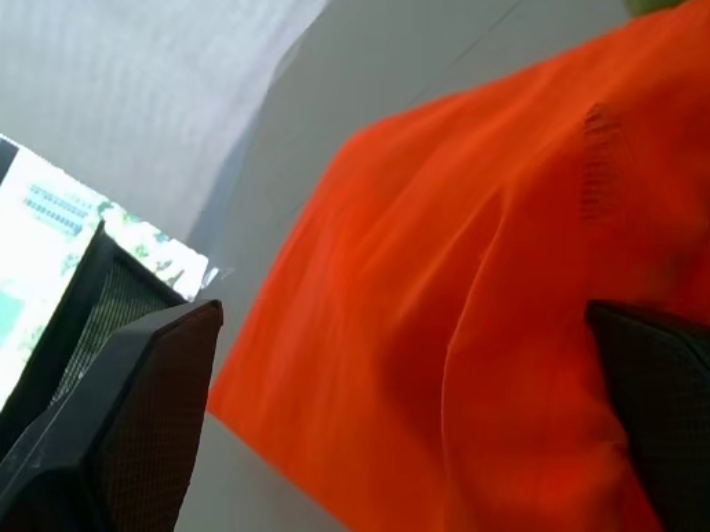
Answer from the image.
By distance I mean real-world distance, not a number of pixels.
Between the spot at (x=510, y=197) and the spot at (x=144, y=108), the distance is 89 cm.
From the lens, the spot at (x=444, y=437) is about 9 cm away.
Looking through the camera, the spot at (x=82, y=84) is about 84 cm away.
The distance between the lens and the spot at (x=535, y=447) is 8 cm.
As far as I can tell, the spot at (x=510, y=197) is 10 cm from the camera.
The camera is separated from the spot at (x=651, y=197) by 9 cm.
